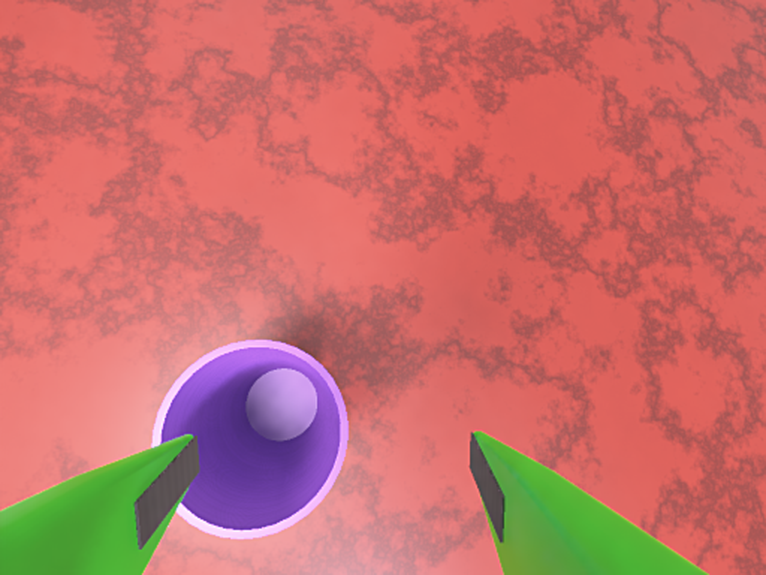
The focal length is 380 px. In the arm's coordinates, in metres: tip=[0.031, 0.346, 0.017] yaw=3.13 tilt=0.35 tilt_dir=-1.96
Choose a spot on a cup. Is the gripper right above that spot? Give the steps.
Cup: pixel (256, 436)
Going straight down, the gripper lands at: (329, 402)
Gap right in the picture ~ -0.046 m
Gap up in the picture ~ -0.029 m
Picture right, in the arm's axes = (cos(yaw), sin(yaw)) = (cos(3.13), sin(3.13)) = (-1.000, 0.012)
Picture up, in the arm's axes = (-sin(yaw), cos(yaw)) = (-0.012, -1.000)
Move = gap right * picture right + gap up * picture up = -0.046 * (-1.000, 0.012) + (-0.029) * (-0.012, -1.000) = (0.046, 0.028) m
Target = tip + move = (0.031, 0.346) + (0.046, 0.028) = (0.077, 0.374) m
Distance to move = sqrt(0.046**2 + 0.028**2) = 0.054 m
Lined up (within 0.02 m)? 0.054 >= 0.02, so no
